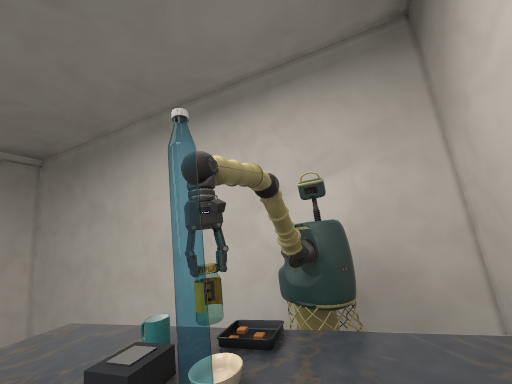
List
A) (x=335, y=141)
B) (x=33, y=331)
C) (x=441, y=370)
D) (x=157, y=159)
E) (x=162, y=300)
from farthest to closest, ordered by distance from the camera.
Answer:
(x=33, y=331) → (x=157, y=159) → (x=162, y=300) → (x=335, y=141) → (x=441, y=370)

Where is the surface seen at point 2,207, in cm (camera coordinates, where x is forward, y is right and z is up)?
(339.9, -383.9, -23.5)

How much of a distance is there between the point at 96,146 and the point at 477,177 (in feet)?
14.389

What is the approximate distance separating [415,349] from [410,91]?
2062 mm

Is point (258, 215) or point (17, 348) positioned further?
point (258, 215)

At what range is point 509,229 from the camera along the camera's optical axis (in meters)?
1.282

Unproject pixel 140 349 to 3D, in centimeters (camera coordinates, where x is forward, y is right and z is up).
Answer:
(58.2, -30.0, -40.8)

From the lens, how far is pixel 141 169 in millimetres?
2992

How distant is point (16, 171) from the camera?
3625 mm

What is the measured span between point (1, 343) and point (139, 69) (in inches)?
165.66

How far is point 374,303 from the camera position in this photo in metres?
1.805

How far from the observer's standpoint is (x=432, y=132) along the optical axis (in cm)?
181.6

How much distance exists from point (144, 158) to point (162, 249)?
1236 millimetres

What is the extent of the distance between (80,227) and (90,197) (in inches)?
18.22

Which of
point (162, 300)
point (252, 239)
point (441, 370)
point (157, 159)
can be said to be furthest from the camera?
point (157, 159)

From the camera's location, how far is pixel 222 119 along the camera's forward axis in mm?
2610

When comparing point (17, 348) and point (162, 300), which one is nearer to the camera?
point (17, 348)

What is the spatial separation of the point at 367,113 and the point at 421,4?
0.849 m

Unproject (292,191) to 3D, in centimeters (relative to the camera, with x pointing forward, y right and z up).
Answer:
(218.2, 35.5, 0.5)

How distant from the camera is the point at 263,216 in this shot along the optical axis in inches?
88.92

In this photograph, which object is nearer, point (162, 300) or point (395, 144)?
point (395, 144)

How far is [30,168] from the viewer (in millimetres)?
3798

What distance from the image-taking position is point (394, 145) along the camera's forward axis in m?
1.906
